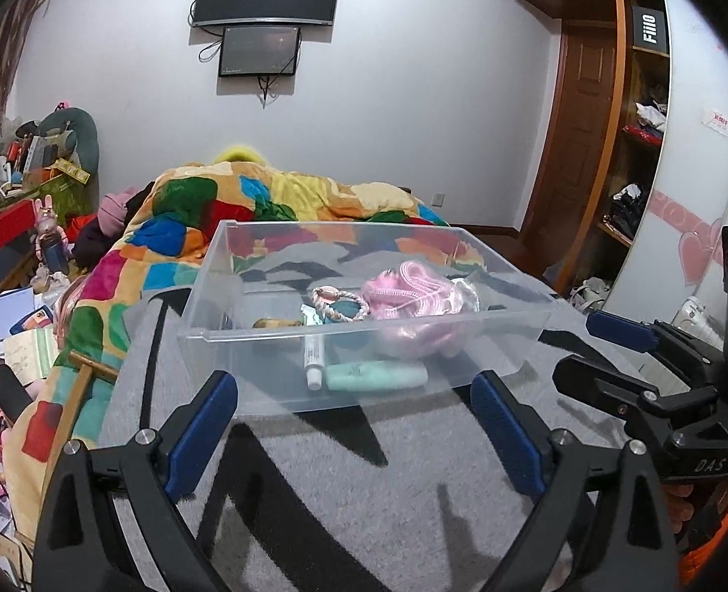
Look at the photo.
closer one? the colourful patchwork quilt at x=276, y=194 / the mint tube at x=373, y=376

the mint tube

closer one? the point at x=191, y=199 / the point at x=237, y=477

the point at x=237, y=477

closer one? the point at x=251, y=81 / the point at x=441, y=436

the point at x=441, y=436

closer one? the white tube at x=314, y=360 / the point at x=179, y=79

the white tube at x=314, y=360

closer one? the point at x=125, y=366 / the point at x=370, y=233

the point at x=125, y=366

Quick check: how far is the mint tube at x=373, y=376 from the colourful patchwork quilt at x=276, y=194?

~71.5 centimetres

